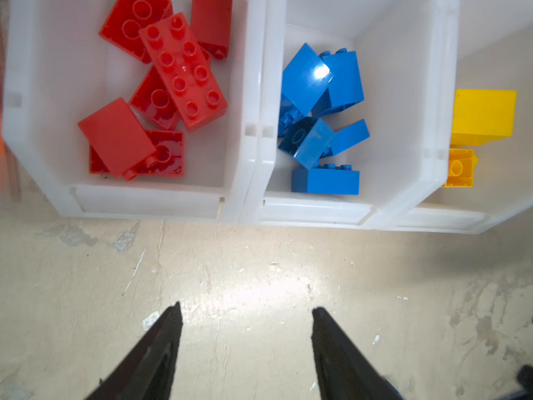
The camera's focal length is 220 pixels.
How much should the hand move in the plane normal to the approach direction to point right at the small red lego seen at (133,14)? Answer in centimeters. 7.9 centimeters left, then 12.3 centimeters up.
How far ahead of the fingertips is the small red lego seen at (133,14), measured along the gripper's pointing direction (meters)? Roughly 0.139 meters.
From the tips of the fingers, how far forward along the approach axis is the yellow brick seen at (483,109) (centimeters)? Roughly 11.0 centimeters.
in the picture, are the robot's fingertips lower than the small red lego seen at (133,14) Yes.
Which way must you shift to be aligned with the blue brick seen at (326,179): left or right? Right.
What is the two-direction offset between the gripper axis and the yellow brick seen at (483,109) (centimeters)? 17.8 centimeters right, then 6.5 centimeters up.
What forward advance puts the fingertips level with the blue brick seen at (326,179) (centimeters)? Roughly 10.5 centimeters.
